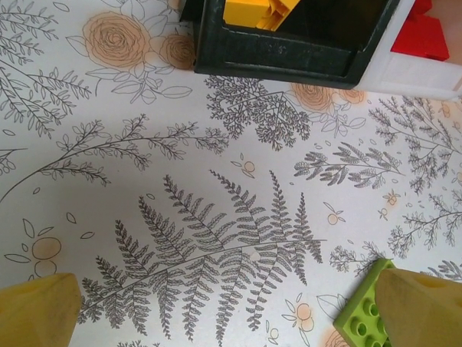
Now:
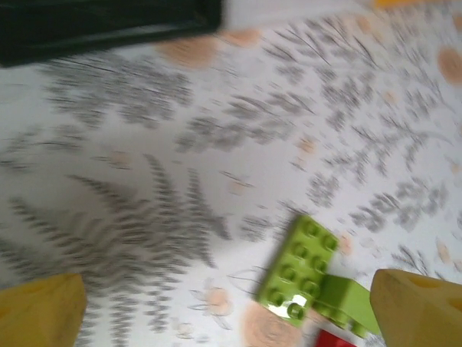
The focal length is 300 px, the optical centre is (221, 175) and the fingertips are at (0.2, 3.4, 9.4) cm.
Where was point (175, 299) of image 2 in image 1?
[271, 304]
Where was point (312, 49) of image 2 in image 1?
[405, 120]
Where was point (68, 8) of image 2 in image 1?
[261, 42]
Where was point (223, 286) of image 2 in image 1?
[310, 304]
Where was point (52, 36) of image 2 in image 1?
[240, 59]
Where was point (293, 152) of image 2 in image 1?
[380, 201]
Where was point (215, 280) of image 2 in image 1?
[305, 296]
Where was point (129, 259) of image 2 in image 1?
[241, 256]
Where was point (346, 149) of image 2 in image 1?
[422, 211]
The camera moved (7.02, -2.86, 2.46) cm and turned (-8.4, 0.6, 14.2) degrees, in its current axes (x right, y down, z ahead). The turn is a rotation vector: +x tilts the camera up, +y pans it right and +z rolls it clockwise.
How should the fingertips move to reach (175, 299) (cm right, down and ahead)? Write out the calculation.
Same point in image 1: (271, 304)
Lens distortion: small
Corrected for the turn = (271, 304) rotated by (8.4, -0.6, -14.2) degrees = (289, 240)
Disparity in x = 289 − 175 = 114 px
Pixels from centre = 289 − 221 = 68 px
Depth = (focal length × move right − pixels from centre × move ahead) ÷ disparity = (300 × 7.02 − 68 × 2.46) ÷ 114 = (2106 − 167.28) ÷ 114 = 1938.72 ÷ 114 = 17.0 cm
Right of the camera = (x − centre x) × depth ÷ focal length = (175 − 221) × 17.0 ÷ 300 = -2.6 cm
Down from the camera = (y − centre y) × depth ÷ focal length = (299 − 175) × 17.0 ÷ 300 = 7.0 cm
From the fingertips = (right, down, depth) − fingertips = (-2.6, 7.0, 17.0) − (0.2, 3.4, 9.4) = (-2.8, 3.6, 7.6) cm
If I closed now, would that point be between the fingertips? no
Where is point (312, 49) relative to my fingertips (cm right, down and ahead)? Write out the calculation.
Same point in image 1: (405, 120)
Lens distortion: small
Corrected for the turn = (405, 120) rotated by (8.4, -0.6, -14.2) degrees = (384, 28)
Disparity in x = 384 − 312 = 72 px
Pixels from centre = 384 − 221 = 163 px
Depth = (focal length × move right − pixels from centre × move ahead) ÷ disparity = (300 × 7.02 − 163 × 2.46) ÷ 72 = (2106 − 400.98) ÷ 72 = 1705.02 ÷ 72 = 23.7 cm
Right of the camera = (x − centre x) × depth ÷ focal length = (312 − 221) × 23.7 ÷ 300 = 7.2 cm
Down from the camera = (y − centre y) × depth ÷ focal length = (49 − 175) × 23.7 ÷ 300 = -10.0 cm
From the fingertips = (right, down, depth) − fingertips = (7.2, -10.0, 23.7) − (0.2, 3.4, 9.4) = (7.0, -13.4, 14.3) cm
If I closed now, would that point be between the fingertips? no
